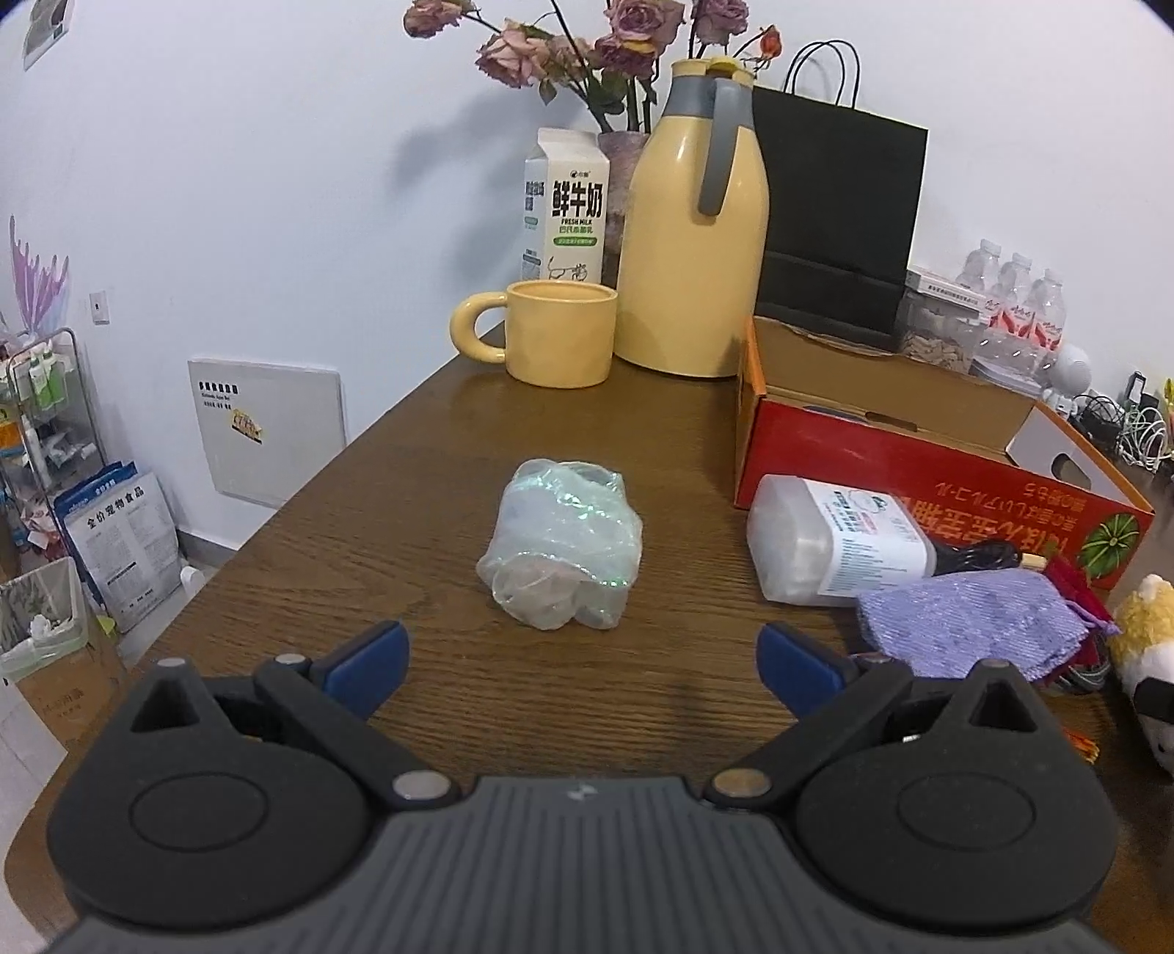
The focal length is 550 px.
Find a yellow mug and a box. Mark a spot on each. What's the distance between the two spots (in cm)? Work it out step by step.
Yellow mug: pixel (560, 326), depth: about 42.5 cm
Box: pixel (853, 402), depth: about 47.6 cm
Difference across the image: about 28.2 cm
Depth difference = 47.6 - 42.5 = 5.1 cm
Straight-line distance = sqrt(difference across the image^2 + depth difference^2) = sqrt(28.2^2 + 5.1^2) = 28.7 cm
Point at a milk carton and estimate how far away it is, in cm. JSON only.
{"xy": [564, 166], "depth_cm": 49.9}
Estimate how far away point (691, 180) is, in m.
0.41
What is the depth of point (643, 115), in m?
0.50
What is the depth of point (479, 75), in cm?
59.7
